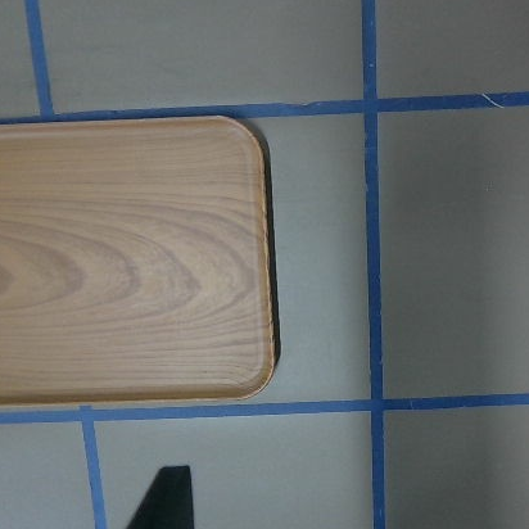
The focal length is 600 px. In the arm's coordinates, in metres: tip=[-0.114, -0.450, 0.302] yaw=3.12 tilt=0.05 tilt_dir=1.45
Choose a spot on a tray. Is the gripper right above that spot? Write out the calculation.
Tray: pixel (90, 256)
Where the gripper would land: (343, 273)
Gap right in the picture ≈ -0.199 m
Gap up in the picture ≈ 0.019 m
Picture right, in the arm's axes = (cos(yaw), sin(yaw)) = (cos(3.12), sin(3.12)) = (-1.000, 0.022)
Picture up, in the arm's axes = (-sin(yaw), cos(yaw)) = (-0.022, -1.000)
Move = gap right × picture right + gap up × picture up = -0.199 × (-1.000, 0.022) + 0.019 × (-0.022, -1.000) = (0.199, -0.023) m
Target = tip + move = (-0.114, -0.450) + (0.199, -0.023) = (0.085, -0.473) m
Distance to move = √(0.199² + (-0.023)²) = 0.200 m
Lined up (within 0.02 m)? 0.200 ≥ 0.02, so no
